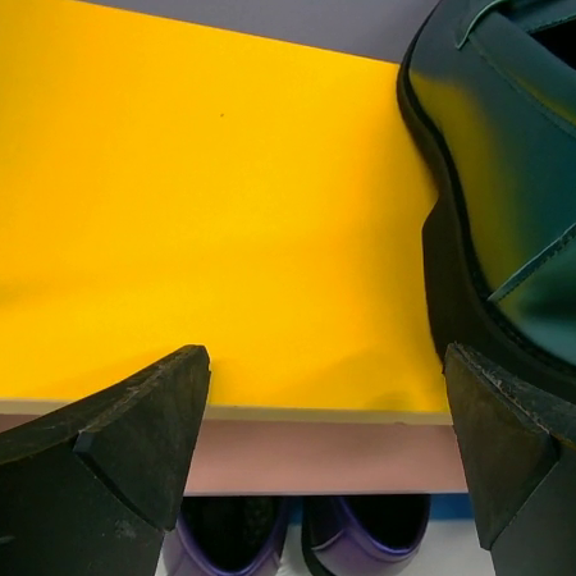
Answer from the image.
the purple shoe at (x=360, y=540) lateral offset from jaws - right 15 millimetres
end effector advance needed to reach the yellow board at (x=155, y=183) - 68 millimetres
end effector lateral offset to the yellow board at (x=155, y=183) - left 64 millimetres
